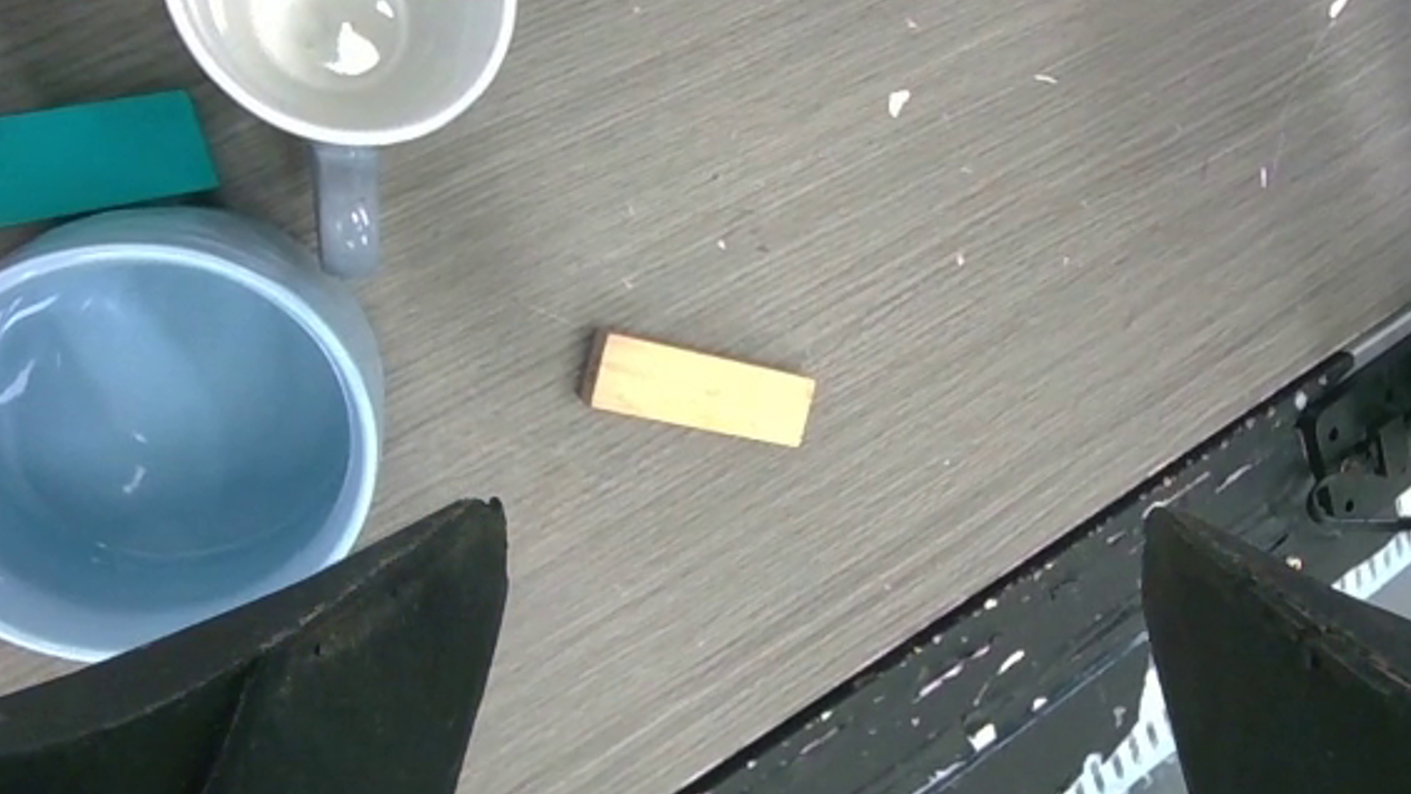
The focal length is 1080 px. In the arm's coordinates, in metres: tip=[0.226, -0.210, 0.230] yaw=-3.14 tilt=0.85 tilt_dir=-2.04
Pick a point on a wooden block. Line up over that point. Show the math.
Wooden block: pixel (698, 388)
Going straight down, the gripper lands at: (516, 360)
Error right in the image: about 0.055 m
Error up in the image: about -0.011 m
Image right, in the arm's axes = (cos(yaw), sin(yaw)) = (cos(-3.14), sin(-3.14)) = (-1.000, -0.002)
Image up, in the arm's axes = (-sin(yaw), cos(yaw)) = (0.002, -1.000)
Move = error right * image right + error up * image up = 0.055 * (-1.000, -0.002) + (-0.011) * (0.002, -1.000) = (-0.055, 0.011) m
New position = tip + move = (0.226, -0.210) + (-0.055, 0.011) = (0.171, -0.199) m
Distance to move = sqrt((-0.055)^2 + 0.011^2) = 0.056 m
Lined up to begin with (within 0.02 m)? 0.056 >= 0.02, so no
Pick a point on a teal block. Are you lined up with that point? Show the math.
Teal block: pixel (86, 158)
Going straight down, the gripper lands at: (516, 360)
Error right in the image: about -0.105 m
Error up in the image: about 0.057 m
Image right, in the arm's axes = (cos(yaw), sin(yaw)) = (cos(-3.14), sin(-3.14)) = (-1.000, -0.002)
Image up, in the arm's axes = (-sin(yaw), cos(yaw)) = (0.002, -1.000)
Move = error right * image right + error up * image up = -0.105 * (-1.000, -0.002) + 0.057 * (0.002, -1.000) = (0.105, -0.057) m
New position = tip + move = (0.226, -0.210) + (0.105, -0.057) = (0.331, -0.267) m
Distance to move = sqrt(0.105^2 + (-0.057)^2) = 0.119 m
Lined up (within 0.02 m)? 0.119 >= 0.02, so no
